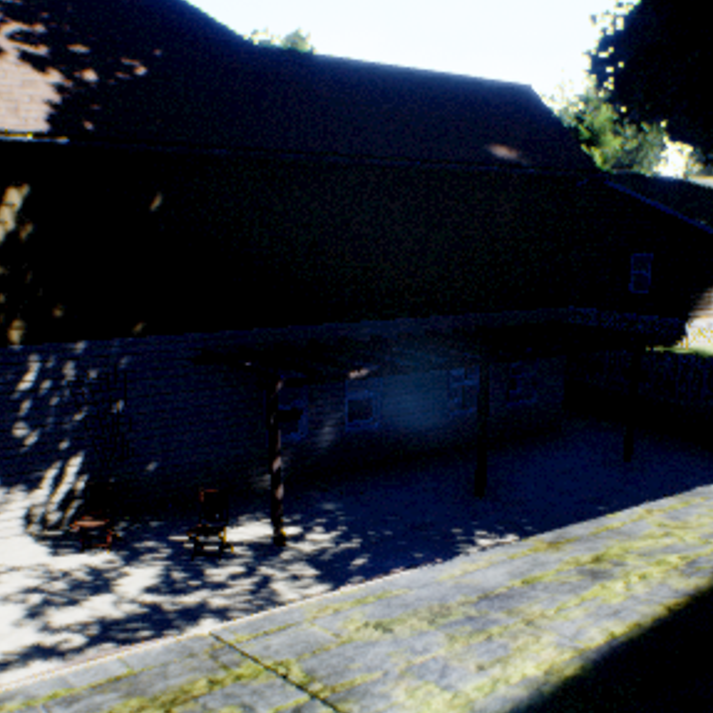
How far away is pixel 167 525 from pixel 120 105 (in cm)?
774

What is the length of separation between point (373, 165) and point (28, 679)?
12715mm

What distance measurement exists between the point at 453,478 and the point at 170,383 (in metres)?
6.60

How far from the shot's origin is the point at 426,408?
776 inches

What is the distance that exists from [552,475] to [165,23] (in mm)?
12817

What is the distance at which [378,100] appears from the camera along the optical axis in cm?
1960

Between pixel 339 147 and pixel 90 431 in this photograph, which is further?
pixel 339 147

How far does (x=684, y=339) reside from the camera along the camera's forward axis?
3158cm

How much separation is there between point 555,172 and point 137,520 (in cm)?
1286

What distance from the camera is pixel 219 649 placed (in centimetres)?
303

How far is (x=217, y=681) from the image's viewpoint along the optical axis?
106 inches

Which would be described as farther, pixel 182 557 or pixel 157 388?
pixel 157 388

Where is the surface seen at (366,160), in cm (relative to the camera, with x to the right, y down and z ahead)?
(28, -393, 1750)

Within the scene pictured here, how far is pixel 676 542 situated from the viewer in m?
3.75

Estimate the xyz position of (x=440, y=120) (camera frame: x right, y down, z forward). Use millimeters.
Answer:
(2096, -5446, 20038)

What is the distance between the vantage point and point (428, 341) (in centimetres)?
1797

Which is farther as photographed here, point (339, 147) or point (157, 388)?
point (339, 147)

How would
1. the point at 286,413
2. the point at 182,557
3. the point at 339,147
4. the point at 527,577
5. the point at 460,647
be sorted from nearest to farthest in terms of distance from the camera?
the point at 460,647
the point at 527,577
the point at 182,557
the point at 339,147
the point at 286,413

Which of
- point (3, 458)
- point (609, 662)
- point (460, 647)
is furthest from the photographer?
point (3, 458)

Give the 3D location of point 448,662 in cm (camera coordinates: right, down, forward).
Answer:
(32, 105, 258)

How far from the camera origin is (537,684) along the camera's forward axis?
230 centimetres

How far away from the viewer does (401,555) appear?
13.8m

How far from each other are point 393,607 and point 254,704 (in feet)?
3.18
